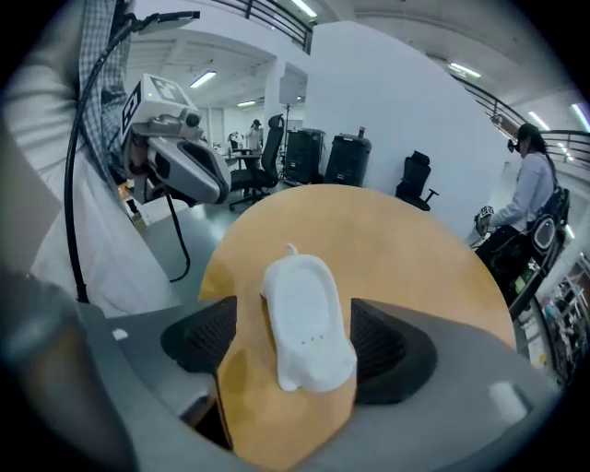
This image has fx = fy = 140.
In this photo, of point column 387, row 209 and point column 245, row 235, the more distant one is point column 387, row 209.
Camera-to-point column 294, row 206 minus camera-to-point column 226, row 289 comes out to 227 mm.
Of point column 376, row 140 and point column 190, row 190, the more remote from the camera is point column 376, row 140.
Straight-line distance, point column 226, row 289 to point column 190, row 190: 147 mm.
